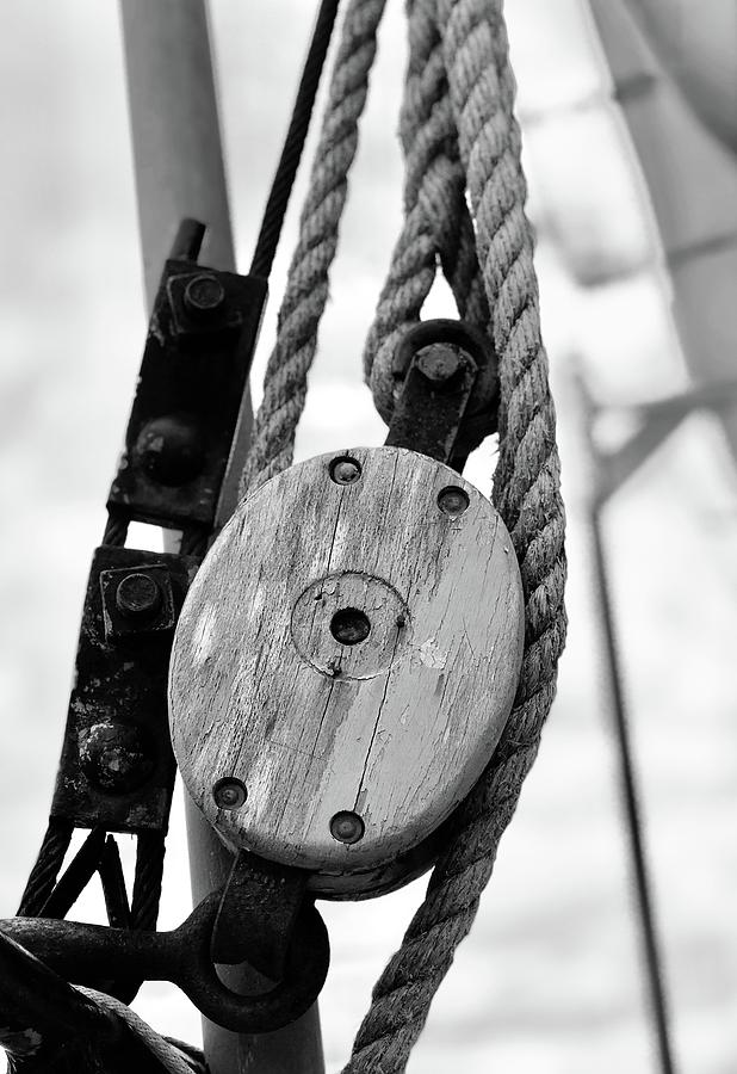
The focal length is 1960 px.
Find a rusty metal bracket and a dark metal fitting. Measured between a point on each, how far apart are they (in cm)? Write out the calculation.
Rusty metal bracket: pixel (189, 394), depth ≈ 99.4 cm
Dark metal fitting: pixel (123, 695), depth ≈ 90.5 cm
Gap across the image ≈ 14.7 cm
Depth gap = 99.4 − 90.5 = 8.9 cm
Distance = √(gap across the image² + depth gap²) = √(14.7² + 8.9²) = 17.2 cm
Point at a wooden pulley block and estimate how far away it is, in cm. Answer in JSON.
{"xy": [348, 666], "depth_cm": 82.5}
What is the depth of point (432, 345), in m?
0.929
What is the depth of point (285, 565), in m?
0.846
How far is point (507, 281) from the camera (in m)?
0.923
